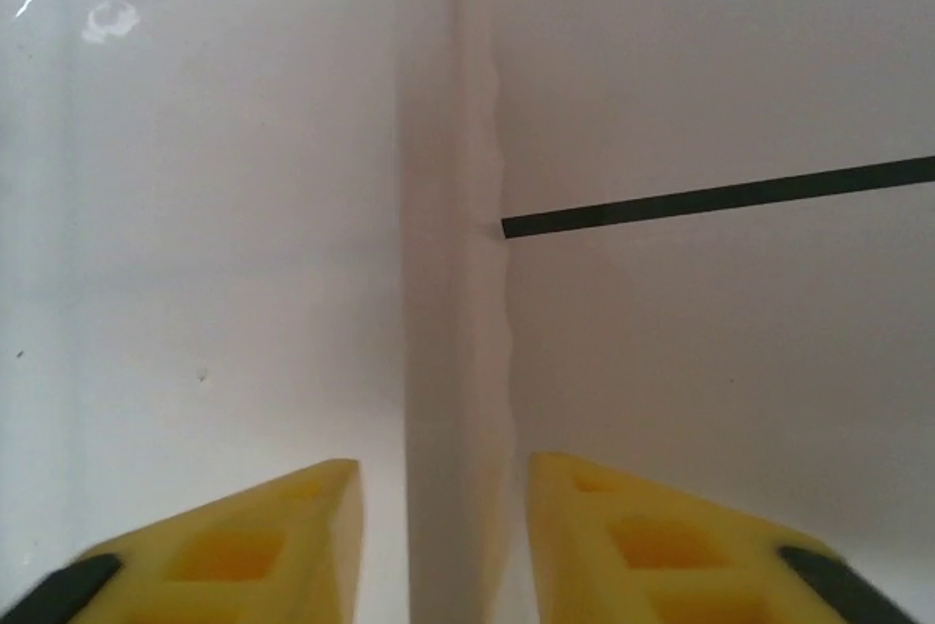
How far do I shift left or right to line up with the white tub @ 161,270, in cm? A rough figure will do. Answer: Should be 6cm left.
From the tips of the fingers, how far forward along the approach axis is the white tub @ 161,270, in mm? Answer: About 60mm, forward only.
